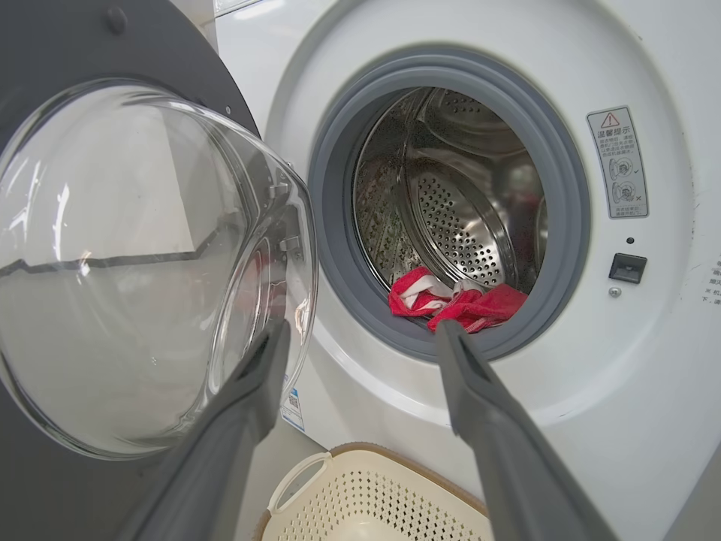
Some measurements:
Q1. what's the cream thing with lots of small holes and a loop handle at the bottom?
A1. a laundry basket

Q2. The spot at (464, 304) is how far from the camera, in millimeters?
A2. Roughly 491 millimetres

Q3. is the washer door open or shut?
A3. open

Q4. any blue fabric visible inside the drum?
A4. no, only red and white

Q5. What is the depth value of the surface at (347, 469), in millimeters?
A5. Roughly 551 millimetres

